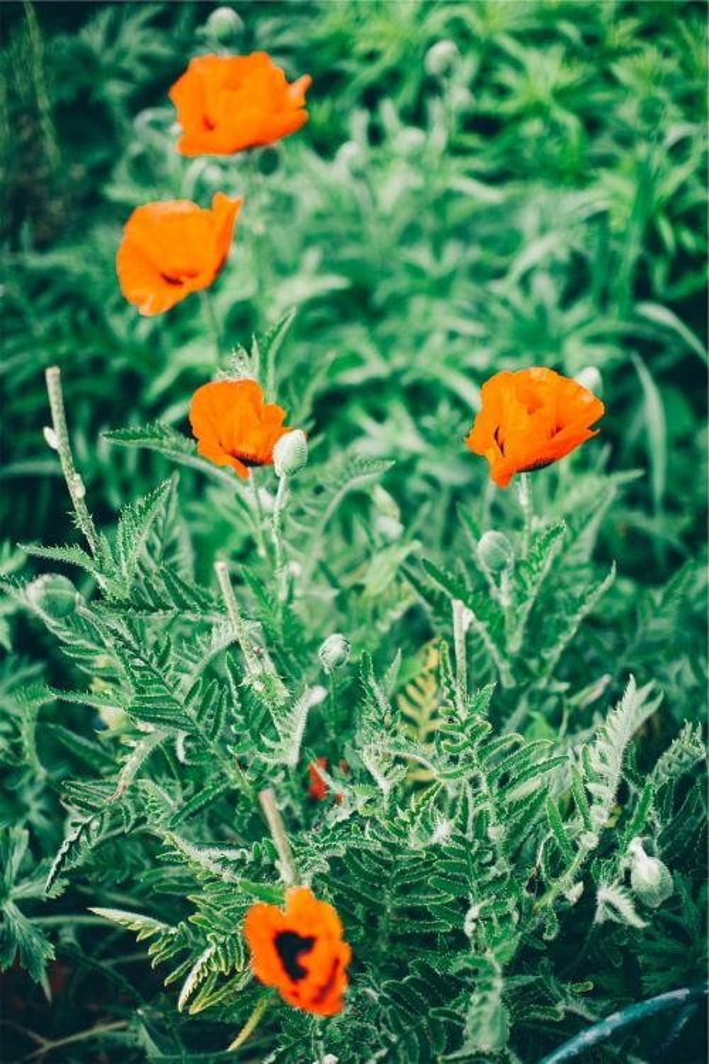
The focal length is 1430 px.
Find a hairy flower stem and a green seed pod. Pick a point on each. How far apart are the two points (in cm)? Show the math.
Hairy flower stem: at (68, 460), depth ≈ 78.6 cm
Green seed pod: at (648, 877), depth ≈ 75.3 cm
Gap across the image ≈ 38.2 cm
Depth gap = 78.6 − 75.3 = 3.3 cm
Distance = √(gap across the image² + depth gap²) = √(38.2² + 3.3²) = 38.3 cm
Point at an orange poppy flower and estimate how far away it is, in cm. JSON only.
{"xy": [236, 104], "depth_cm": 102.3}
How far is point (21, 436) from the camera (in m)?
1.314
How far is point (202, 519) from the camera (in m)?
1.234
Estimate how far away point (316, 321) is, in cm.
137.4
